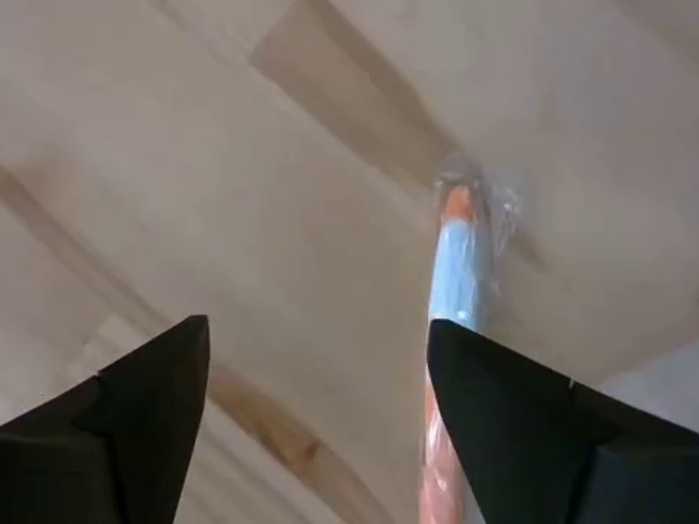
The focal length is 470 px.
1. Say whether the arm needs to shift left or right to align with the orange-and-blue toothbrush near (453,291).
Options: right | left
right
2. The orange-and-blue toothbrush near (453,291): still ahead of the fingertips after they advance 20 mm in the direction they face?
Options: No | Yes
Yes
